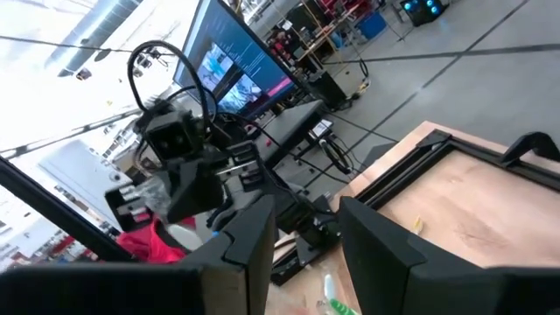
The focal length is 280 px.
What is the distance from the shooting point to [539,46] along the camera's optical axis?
2080 mm

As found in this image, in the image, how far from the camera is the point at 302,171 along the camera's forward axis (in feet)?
11.138

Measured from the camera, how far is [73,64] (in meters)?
3.220

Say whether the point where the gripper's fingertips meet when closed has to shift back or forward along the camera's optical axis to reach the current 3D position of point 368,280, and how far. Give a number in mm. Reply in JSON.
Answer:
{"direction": "back", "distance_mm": 32}

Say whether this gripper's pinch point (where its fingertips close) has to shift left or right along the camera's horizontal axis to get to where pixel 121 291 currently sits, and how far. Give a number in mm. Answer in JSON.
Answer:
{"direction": "left", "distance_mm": 31}

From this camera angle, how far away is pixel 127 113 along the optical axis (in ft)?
15.260

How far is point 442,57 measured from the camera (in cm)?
304.6

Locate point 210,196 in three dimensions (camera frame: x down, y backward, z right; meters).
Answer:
(0.042, -0.318, -0.078)

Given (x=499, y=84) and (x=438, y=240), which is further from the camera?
(x=499, y=84)

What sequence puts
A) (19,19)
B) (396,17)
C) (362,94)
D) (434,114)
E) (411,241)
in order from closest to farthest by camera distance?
(411,241) → (434,114) → (19,19) → (362,94) → (396,17)

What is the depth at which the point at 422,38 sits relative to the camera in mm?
3905

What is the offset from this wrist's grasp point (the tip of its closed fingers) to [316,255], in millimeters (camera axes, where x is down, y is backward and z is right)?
(204, -539, 72)

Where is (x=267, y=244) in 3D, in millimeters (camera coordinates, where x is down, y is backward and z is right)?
(25, -84, -4)

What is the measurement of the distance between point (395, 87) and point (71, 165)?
4316 mm

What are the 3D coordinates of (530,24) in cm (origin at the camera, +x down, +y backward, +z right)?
(-113.3, -237.7, 211.2)

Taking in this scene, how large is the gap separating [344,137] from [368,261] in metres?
3.308

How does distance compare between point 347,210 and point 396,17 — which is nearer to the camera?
point 347,210

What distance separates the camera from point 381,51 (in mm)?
4837

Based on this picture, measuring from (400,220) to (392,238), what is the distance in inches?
21.86

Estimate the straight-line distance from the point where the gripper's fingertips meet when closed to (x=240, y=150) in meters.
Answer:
0.239

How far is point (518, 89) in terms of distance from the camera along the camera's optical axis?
1901 mm

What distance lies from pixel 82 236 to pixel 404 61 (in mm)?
4033

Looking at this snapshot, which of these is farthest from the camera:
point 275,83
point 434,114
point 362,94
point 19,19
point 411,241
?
point 362,94

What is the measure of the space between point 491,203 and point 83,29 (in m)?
3.874

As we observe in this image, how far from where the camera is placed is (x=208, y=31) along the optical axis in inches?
39.03

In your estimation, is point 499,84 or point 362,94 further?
point 362,94

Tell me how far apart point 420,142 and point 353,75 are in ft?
13.891
